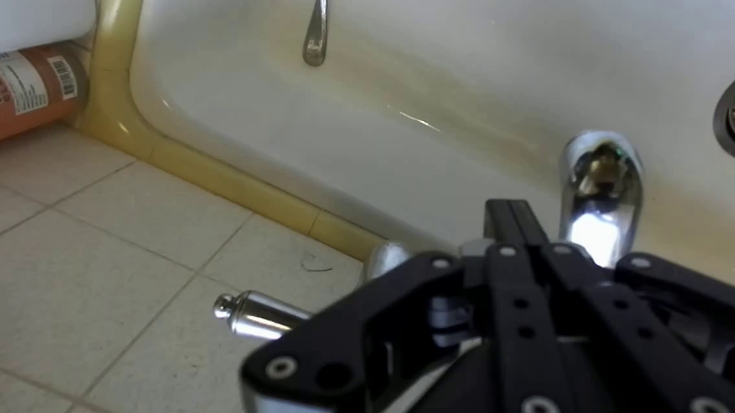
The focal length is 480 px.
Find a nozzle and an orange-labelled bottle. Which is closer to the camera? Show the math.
Nozzle: pixel (601, 189), depth: about 17.0 cm
Orange-labelled bottle: pixel (41, 87), depth: about 35.0 cm
Depths: 17.0 < 35.0
Closer to the camera: nozzle
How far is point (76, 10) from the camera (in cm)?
35.1
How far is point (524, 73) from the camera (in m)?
0.520
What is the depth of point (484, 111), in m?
0.543
